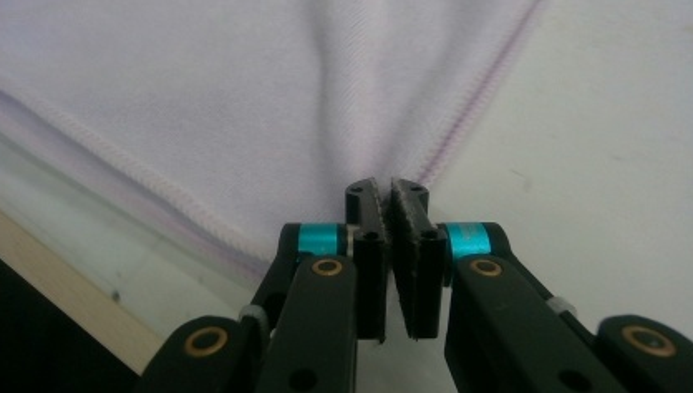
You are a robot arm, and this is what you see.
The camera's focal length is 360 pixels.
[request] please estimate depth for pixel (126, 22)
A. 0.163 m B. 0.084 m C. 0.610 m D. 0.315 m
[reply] A
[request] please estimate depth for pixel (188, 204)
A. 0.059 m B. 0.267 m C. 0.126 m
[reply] C
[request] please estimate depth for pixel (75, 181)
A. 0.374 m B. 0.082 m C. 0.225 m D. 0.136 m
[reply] D
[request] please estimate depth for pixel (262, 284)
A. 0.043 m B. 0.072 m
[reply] B
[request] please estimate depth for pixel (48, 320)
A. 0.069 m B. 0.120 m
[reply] B
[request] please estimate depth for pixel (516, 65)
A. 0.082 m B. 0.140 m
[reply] B
